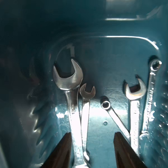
[request] I need to know whether the large combination wrench at (x=68, y=84) is less than 2 centimetres from the hand's fingertips. True or false?
[reply] false
[request] Tell me the horizontal and vertical moves to align the end effector with the medium open-end wrench at (x=135, y=96). In cm, please.
[reply] Move 5.4 centimetres right and 2.0 centimetres up.
[request] What is the separation between the fingertips and the smaller open-end wrench at (x=87, y=95) in cm?
[reply] Looks like 4.2 centimetres.
[request] how much distance between gripper fingers and the slim wrench at (x=155, y=64)
In cm, please.
[reply] It measures 10.5 centimetres.
[request] Advance the TCP 2.4 centimetres along its approach direction: would it remain short of the medium open-end wrench at (x=135, y=96)? True or false?
[reply] true
